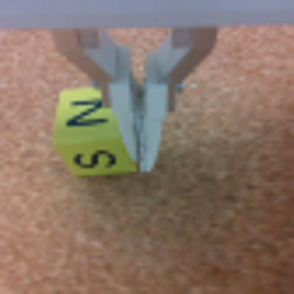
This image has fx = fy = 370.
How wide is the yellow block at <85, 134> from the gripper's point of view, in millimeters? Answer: I'd say 39 millimeters.
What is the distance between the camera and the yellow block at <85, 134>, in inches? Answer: Estimated at 8.6 inches.
